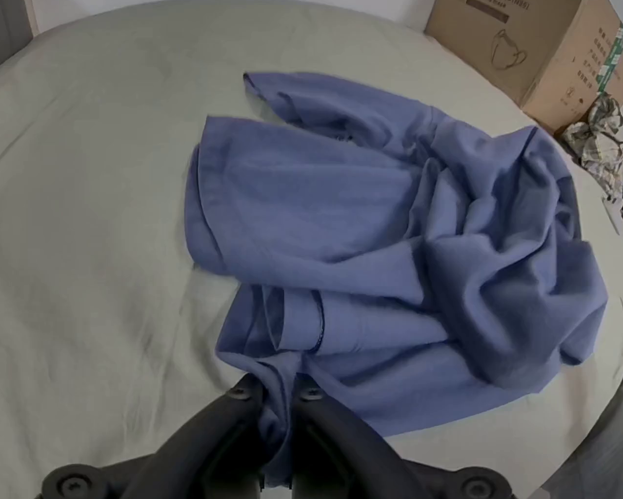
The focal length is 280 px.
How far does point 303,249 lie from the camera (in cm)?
16.1

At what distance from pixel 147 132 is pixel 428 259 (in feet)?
0.755

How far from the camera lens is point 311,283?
0.140 meters

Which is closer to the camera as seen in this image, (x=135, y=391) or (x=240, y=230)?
(x=135, y=391)

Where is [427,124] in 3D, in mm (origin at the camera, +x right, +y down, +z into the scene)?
(123, -128, 254)

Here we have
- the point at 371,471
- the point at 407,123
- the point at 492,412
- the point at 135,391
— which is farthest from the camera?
the point at 407,123

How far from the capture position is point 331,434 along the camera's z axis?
0.066 meters

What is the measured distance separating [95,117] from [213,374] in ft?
0.826

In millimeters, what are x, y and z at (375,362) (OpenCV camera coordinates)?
(36, 60, 141)

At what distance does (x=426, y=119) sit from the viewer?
25.9 cm

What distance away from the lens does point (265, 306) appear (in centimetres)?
13.8

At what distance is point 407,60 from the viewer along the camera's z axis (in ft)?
1.440

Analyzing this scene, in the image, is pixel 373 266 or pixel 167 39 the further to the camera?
pixel 167 39

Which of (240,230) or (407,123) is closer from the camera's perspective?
(240,230)

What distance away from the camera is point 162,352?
11.9 cm

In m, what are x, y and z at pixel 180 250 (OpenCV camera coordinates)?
(-0.073, 0.000, 0.143)

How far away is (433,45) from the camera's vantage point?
66.9cm

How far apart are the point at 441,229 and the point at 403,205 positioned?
37 millimetres

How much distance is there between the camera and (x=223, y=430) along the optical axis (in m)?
0.065

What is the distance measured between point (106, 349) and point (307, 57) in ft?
1.314

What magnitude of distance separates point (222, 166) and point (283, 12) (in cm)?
62.5

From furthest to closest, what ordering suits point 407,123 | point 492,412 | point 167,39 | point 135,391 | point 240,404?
point 167,39 → point 407,123 → point 492,412 → point 135,391 → point 240,404
